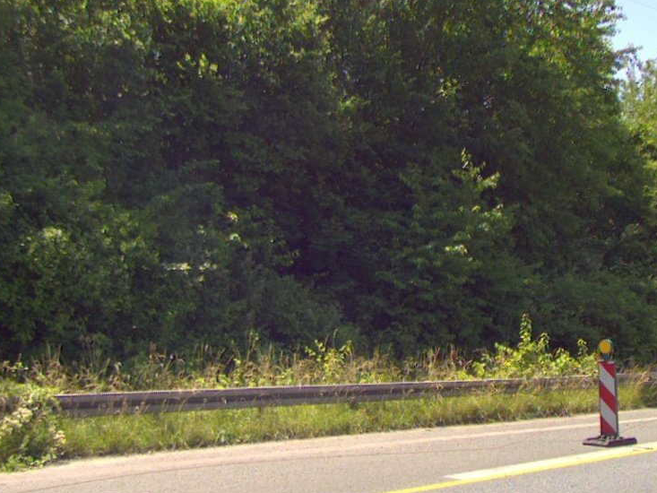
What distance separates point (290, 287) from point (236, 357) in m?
2.35

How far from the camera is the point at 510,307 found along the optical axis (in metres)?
23.4

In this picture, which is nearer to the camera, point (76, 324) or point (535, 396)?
point (76, 324)

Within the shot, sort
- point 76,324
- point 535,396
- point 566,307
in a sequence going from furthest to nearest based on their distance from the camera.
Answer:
point 566,307, point 535,396, point 76,324

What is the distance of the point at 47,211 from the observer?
15616mm

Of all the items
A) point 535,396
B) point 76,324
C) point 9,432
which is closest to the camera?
point 9,432

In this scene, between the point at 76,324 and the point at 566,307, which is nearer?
the point at 76,324

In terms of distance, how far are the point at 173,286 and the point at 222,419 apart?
415 centimetres

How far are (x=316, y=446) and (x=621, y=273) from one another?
19331 mm

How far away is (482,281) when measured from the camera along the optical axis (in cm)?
2368

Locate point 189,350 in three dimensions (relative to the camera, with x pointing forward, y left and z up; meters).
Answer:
(16.41, 2.60, -1.87)

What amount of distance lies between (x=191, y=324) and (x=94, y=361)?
14.1 ft

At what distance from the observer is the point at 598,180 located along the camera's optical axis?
29250 mm

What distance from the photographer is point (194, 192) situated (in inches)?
786

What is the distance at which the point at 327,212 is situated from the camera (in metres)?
22.8

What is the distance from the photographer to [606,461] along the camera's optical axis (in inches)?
429

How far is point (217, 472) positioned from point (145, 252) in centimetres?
787

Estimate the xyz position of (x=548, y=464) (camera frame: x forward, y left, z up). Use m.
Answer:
(10.44, -2.59, -2.49)

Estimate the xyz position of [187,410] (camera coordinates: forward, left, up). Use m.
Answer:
(12.74, 2.06, -2.29)

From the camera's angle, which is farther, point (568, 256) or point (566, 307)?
point (568, 256)

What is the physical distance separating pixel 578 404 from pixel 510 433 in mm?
4891

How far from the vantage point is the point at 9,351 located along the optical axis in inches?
563

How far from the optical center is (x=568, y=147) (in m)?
30.2
